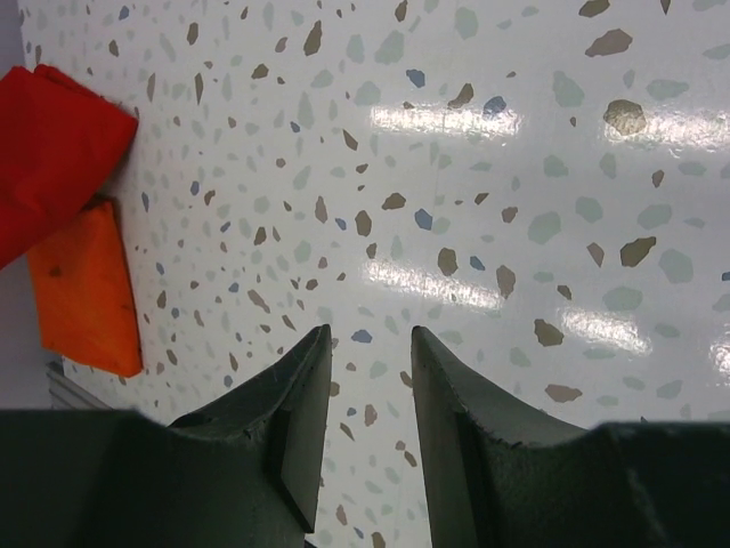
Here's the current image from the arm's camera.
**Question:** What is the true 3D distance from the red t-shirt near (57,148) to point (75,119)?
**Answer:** 3.7 cm

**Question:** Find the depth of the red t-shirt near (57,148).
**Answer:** 46.2 cm

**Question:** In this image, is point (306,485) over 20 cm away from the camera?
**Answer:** No

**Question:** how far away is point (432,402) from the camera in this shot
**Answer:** 9.9 cm

